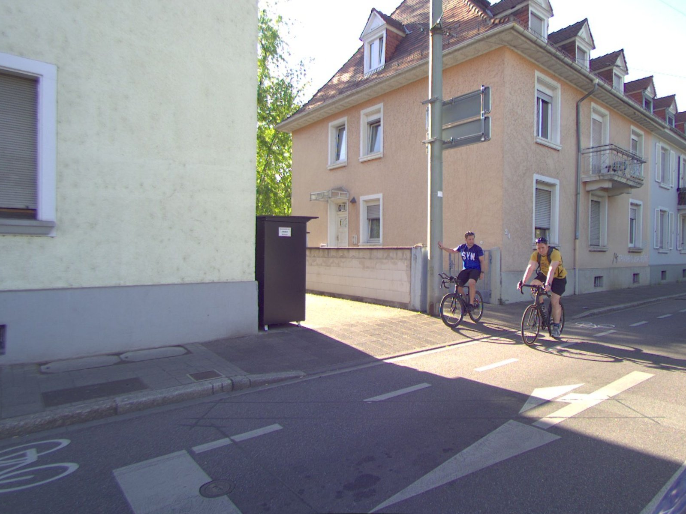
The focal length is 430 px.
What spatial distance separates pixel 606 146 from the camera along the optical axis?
14.4m

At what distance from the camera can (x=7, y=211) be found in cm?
545

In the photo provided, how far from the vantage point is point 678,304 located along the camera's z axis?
12.6m

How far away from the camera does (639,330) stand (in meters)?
8.44

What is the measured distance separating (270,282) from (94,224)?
2.76 meters

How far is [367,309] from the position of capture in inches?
386

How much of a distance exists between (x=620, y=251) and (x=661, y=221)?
539cm

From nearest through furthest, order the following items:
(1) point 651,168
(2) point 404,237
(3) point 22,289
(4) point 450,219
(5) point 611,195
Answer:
(3) point 22,289 → (4) point 450,219 → (2) point 404,237 → (5) point 611,195 → (1) point 651,168

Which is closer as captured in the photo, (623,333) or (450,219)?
(623,333)

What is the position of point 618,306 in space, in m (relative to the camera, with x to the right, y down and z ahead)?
(7.94, 1.39, 11.93)

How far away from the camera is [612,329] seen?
8.52m

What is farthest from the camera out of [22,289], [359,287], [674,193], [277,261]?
[674,193]

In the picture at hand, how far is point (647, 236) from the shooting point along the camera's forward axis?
1930 cm

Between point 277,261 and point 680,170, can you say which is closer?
point 277,261

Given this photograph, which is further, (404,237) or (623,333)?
(404,237)

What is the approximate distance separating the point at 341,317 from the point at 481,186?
641 centimetres

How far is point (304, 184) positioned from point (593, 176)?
12.1 m

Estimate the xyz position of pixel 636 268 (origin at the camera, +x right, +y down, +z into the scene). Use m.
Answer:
(12.98, 0.50, 18.29)

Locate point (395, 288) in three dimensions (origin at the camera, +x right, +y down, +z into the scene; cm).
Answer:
(131, 76, 1051)

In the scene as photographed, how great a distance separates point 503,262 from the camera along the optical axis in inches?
472

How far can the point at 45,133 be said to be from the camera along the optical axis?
18.1 feet

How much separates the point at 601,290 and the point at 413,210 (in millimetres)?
7728

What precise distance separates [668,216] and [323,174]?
59.8 ft
